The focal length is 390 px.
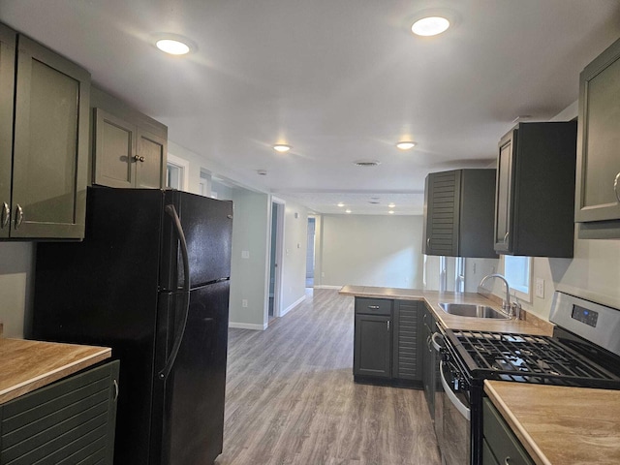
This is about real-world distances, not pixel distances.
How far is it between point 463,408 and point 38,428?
5.14ft

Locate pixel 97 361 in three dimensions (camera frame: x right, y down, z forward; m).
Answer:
(-0.86, 0.52, 1.56)

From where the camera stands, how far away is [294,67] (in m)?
1.67

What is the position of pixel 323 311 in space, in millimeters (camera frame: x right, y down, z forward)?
(249, 1502, 7348)

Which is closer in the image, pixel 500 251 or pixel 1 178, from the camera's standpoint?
pixel 1 178

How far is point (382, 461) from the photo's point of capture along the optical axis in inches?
94.7

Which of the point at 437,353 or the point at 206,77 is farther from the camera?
the point at 437,353

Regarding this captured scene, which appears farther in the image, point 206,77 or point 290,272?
point 290,272

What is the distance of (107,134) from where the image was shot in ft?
6.54

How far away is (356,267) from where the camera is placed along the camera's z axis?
34.1 feet

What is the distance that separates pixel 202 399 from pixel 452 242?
2.33 meters

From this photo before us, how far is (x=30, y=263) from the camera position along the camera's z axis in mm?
1890

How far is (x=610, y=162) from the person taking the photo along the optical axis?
1.25 m

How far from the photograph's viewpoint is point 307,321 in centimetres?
646

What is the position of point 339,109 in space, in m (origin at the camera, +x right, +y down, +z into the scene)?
(0.17, -0.70, 2.20)

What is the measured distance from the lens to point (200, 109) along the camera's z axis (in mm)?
2285

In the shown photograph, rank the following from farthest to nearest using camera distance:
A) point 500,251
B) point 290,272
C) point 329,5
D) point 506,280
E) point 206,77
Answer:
1. point 290,272
2. point 506,280
3. point 500,251
4. point 206,77
5. point 329,5

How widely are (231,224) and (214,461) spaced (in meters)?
1.44

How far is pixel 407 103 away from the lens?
2066 millimetres

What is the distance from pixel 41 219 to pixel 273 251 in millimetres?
5229

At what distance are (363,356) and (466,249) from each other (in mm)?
1400

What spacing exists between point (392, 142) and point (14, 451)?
2659 mm

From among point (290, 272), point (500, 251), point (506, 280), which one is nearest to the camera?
point (500, 251)
